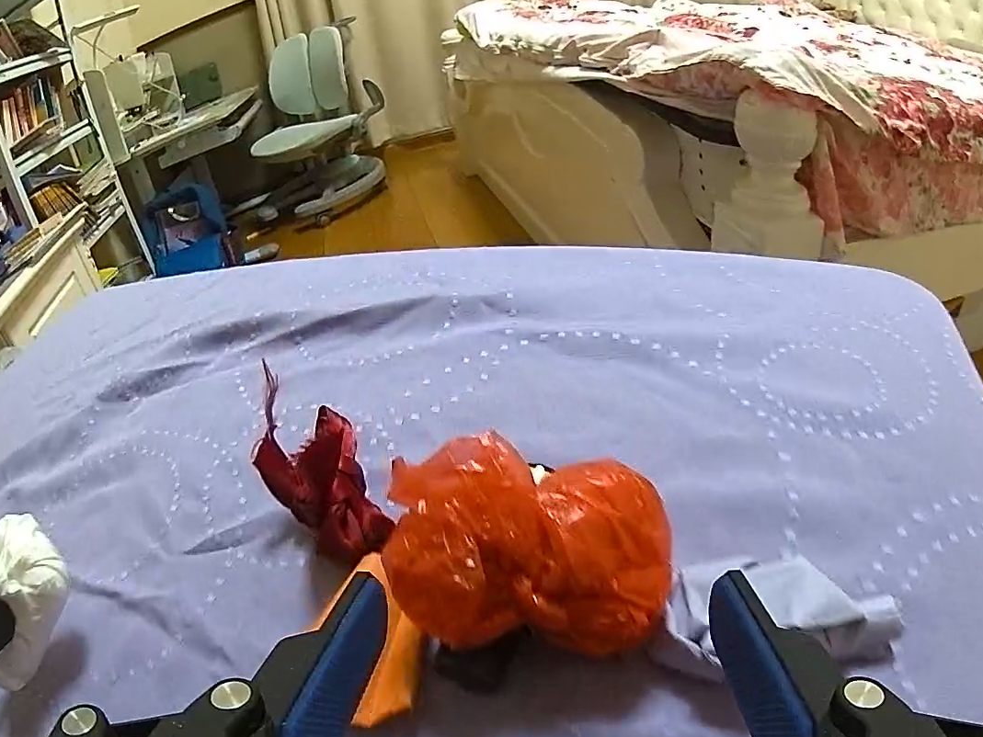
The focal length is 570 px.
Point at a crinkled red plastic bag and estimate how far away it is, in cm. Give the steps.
Location: (489, 552)
Edges: (392, 535), (670, 552)
Span in the image = √((670 − 392)² + (552 − 535)²) = 279 px
Physical span ≈ 6.8 cm
Depth = focal length × physical span ÷ span in the image = 570 × 6.8 ÷ 279 = 13.9 cm
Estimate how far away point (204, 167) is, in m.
2.02
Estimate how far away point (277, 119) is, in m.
2.08
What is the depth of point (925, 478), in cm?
17.6
